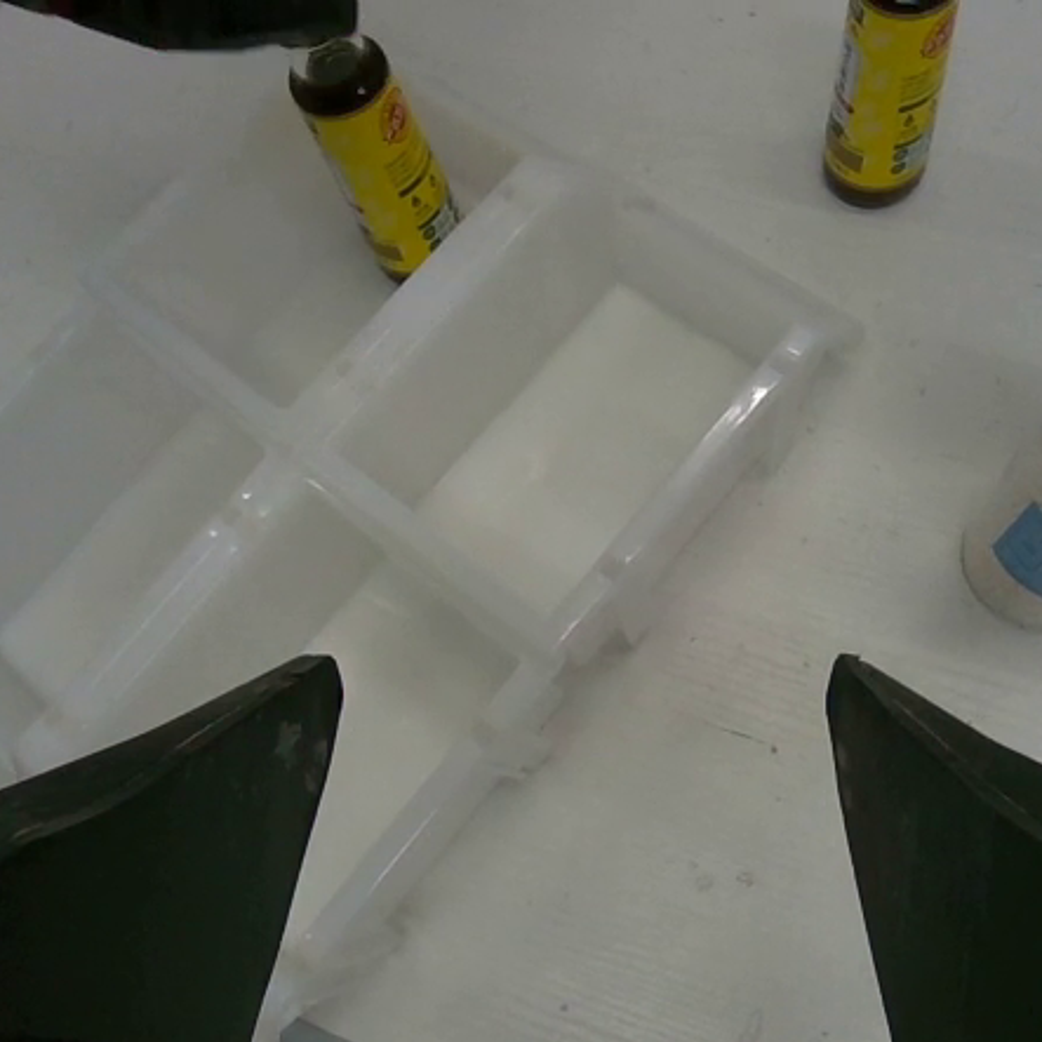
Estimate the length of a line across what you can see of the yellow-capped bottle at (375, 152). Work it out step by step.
Actual span ≈ 3.6 cm
Opposite edges: (335, 173), (420, 131)
Span in pixels = √((420 − 335)² + (173 − 131)²) = 95 px
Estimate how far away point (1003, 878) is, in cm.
8.5
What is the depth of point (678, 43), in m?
0.440
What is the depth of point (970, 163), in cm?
40.2
